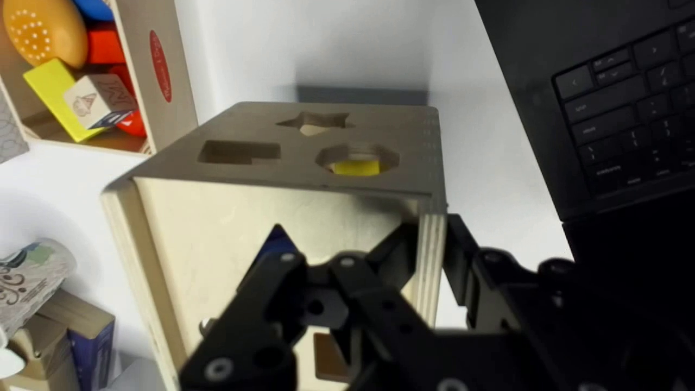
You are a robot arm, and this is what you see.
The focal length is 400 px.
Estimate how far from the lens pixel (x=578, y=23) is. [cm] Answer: Roughly 25.0 cm
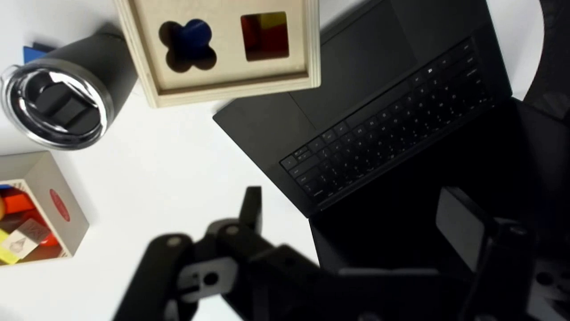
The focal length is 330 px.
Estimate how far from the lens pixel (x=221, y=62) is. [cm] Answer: Roughly 25.7 cm
